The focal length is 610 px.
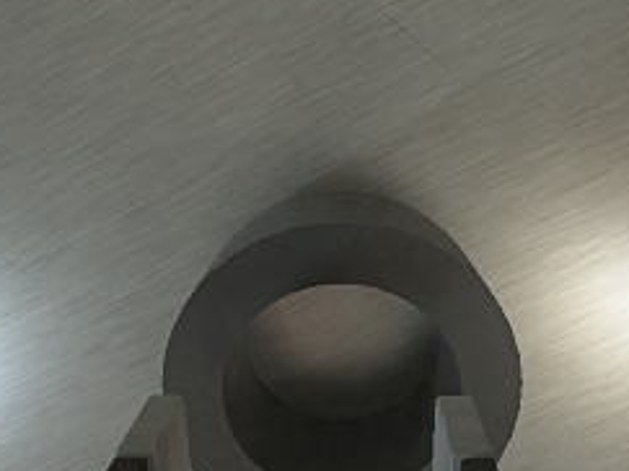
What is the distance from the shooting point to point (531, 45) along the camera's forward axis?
0.207m

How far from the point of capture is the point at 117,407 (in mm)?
249

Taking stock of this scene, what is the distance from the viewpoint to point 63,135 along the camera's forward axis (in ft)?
0.728

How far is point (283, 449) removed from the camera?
21.6 centimetres

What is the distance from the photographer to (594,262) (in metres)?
0.225

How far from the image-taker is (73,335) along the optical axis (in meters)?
0.241

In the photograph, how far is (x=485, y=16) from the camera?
0.206 m

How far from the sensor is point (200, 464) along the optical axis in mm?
199
